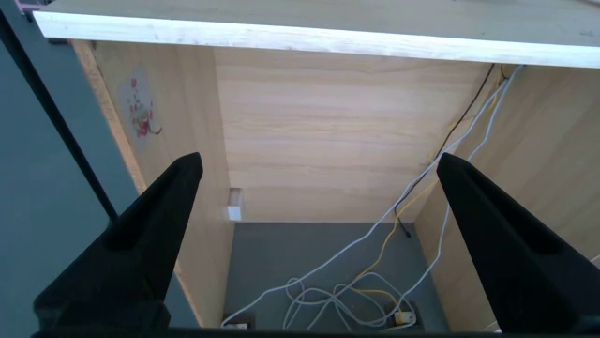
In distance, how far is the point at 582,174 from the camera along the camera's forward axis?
0.619 metres

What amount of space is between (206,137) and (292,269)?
0.606 meters

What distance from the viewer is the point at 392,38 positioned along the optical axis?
0.243 m

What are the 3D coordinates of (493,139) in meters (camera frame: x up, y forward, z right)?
(0.098, 0.836, 0.513)

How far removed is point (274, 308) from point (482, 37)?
0.967 meters

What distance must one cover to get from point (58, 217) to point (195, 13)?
4.238ft

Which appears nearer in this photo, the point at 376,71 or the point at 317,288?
the point at 376,71

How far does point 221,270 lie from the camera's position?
934 millimetres

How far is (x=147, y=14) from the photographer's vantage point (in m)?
0.235

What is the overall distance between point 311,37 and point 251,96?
1.967 feet

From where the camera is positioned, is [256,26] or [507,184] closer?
[256,26]

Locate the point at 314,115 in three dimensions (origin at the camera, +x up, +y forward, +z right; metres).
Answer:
(0.168, 0.870, 0.040)

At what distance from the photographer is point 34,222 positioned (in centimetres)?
117.1

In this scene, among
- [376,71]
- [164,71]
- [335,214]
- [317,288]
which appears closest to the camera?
[164,71]

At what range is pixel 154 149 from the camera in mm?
406

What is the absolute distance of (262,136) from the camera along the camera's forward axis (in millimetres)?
913

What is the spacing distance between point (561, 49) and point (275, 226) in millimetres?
1037

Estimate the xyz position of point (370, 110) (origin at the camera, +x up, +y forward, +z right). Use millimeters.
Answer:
(181, 868, 194)

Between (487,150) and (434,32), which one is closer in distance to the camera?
(434,32)

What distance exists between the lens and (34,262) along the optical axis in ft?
3.593

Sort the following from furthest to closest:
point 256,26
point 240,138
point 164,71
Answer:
point 240,138 → point 164,71 → point 256,26

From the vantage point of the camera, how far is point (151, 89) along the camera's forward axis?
0.387 meters

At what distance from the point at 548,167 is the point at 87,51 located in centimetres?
83.8
